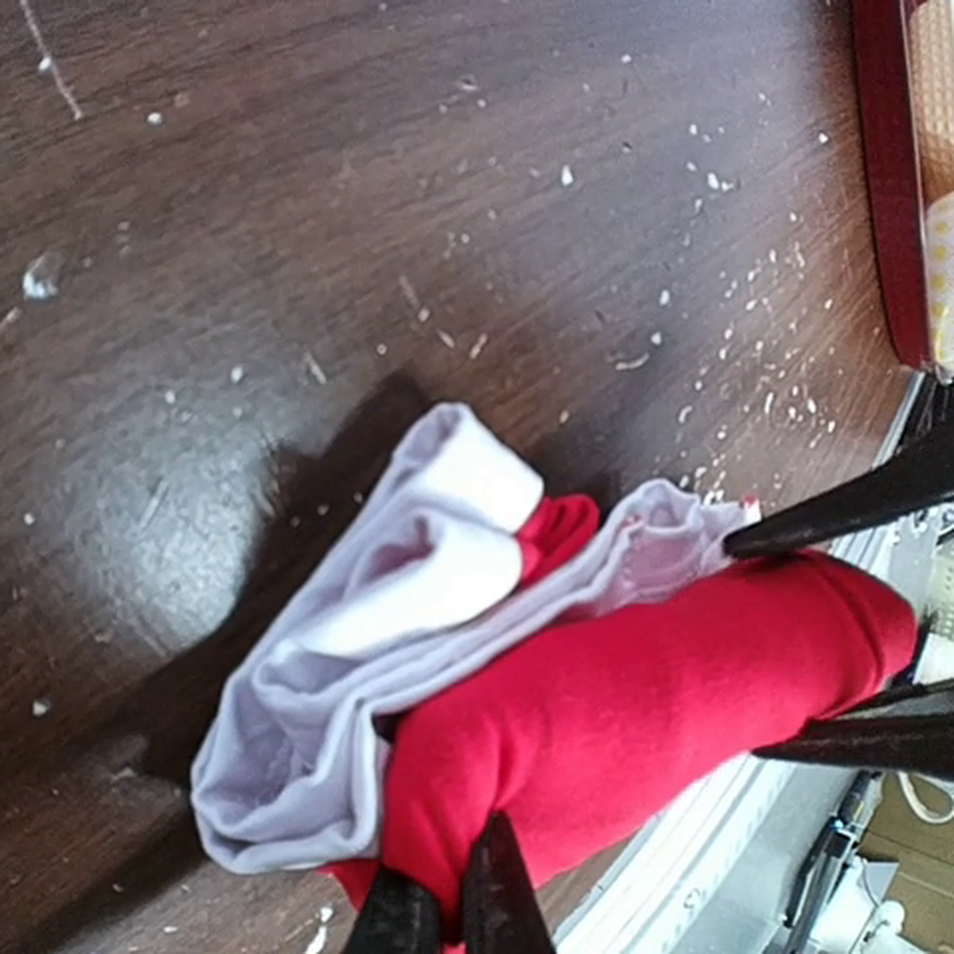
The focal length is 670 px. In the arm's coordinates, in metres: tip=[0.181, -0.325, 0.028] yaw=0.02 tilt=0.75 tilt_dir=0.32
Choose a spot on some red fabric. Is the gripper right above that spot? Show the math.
Red fabric: at (593, 724)
Spot straight below the gripper: (366, 771)
Gap right in the image ≈ 0.015 m
Gap up in the image ≈ 0.021 m
Image right, in the arm's axes = (cos(yaw), sin(yaw)) = (cos(0.02), sin(0.02)) = (1.000, 0.020)
Image up, in the arm's axes = (-sin(yaw), cos(yaw)) = (-0.020, 1.000)
Move = gap right · image right + gap up · image up = 0.015 · (1.000, 0.020) + 0.021 · (-0.020, 1.000) = (0.015, 0.021) m
Target = tip + move = (0.181, -0.325) + (0.015, 0.021) = (0.196, -0.304) m
Length of the move = √(0.015² + 0.021²) = 0.026 m
Lined up (within 0.02 m)? 0.026 ≥ 0.02, so no
